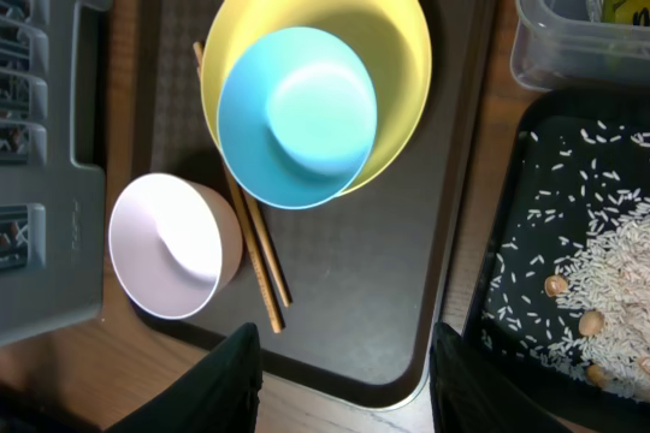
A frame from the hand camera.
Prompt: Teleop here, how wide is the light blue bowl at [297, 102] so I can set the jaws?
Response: 11.4 cm

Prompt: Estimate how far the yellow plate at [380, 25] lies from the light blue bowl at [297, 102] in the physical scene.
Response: 8.3 cm

